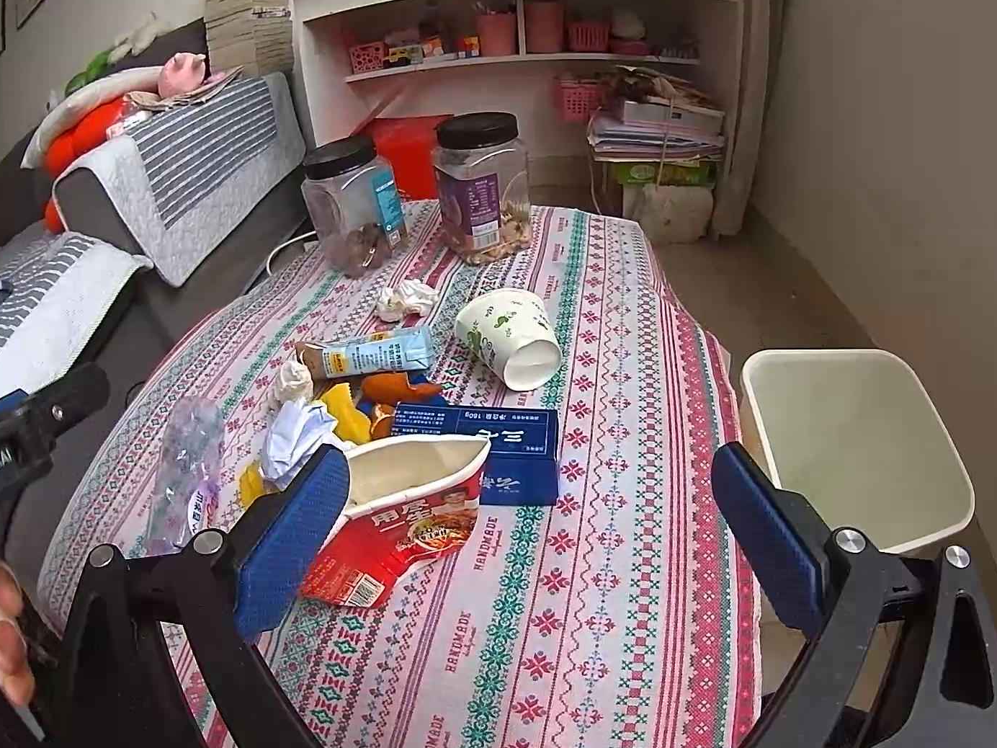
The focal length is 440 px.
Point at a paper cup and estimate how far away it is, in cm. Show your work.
Location: (506, 327)
Opposite edges: (477, 298), (555, 372)
Size in the image = sqrt((555 - 477)^2 + (372 - 298)^2) = 108 px
Real size: about 9.6 cm
Distance = focal length * real size / size in the image = 440 * 9.6 / 108 = 39.1 cm
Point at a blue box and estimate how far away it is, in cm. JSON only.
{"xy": [523, 457], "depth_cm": 26.0}
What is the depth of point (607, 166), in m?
1.022
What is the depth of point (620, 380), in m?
0.377
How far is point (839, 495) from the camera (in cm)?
43.4
